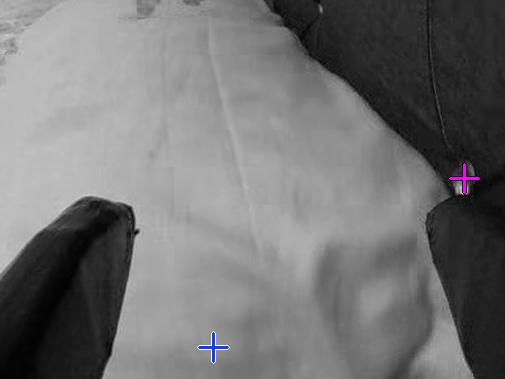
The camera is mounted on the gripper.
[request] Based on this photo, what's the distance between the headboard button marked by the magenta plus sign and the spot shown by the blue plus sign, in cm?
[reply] 15.0 cm
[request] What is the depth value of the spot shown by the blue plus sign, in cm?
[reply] 18.4 cm
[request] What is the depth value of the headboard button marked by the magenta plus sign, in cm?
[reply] 24.0 cm
